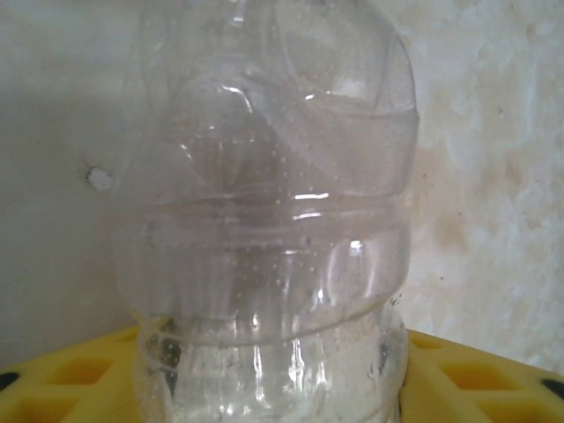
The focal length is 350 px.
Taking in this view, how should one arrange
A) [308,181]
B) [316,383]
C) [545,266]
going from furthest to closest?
[545,266], [308,181], [316,383]

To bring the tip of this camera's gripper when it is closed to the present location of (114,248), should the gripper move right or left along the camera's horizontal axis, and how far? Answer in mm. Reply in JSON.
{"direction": "left", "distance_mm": 43}

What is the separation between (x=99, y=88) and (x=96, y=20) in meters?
0.016

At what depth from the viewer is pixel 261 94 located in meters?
0.108

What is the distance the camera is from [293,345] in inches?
2.53

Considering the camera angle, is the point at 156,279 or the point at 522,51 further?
the point at 522,51

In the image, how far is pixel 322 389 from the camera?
0.064m

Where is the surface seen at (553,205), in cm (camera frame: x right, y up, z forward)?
(19.0, 0.6, 23.4)

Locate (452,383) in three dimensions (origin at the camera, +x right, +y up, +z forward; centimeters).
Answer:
(3.2, -3.1, 6.2)

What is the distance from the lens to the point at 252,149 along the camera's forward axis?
106mm

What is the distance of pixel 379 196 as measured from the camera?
0.140m

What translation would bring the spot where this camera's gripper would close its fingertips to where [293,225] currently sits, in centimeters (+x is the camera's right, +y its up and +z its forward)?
(0.5, 3.1, 2.0)

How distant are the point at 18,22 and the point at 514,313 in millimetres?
268

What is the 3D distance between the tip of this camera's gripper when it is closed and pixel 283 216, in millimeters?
39

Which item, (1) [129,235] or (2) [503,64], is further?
(2) [503,64]

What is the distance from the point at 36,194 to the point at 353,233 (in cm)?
10.1

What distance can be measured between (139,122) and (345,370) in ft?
0.254

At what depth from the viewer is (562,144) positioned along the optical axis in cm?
23.5

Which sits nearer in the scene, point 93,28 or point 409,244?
point 93,28

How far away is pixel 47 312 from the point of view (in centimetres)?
8.2

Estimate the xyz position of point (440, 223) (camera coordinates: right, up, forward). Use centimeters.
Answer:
(7.8, -0.4, 16.5)

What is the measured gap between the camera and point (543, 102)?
0.215 meters

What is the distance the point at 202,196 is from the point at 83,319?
0.044 metres

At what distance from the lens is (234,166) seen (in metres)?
0.104

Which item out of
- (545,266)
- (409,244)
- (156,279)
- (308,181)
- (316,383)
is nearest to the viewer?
(316,383)

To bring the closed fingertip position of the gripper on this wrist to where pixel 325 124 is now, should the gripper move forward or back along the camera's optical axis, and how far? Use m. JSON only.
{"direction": "forward", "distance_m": 0.029}
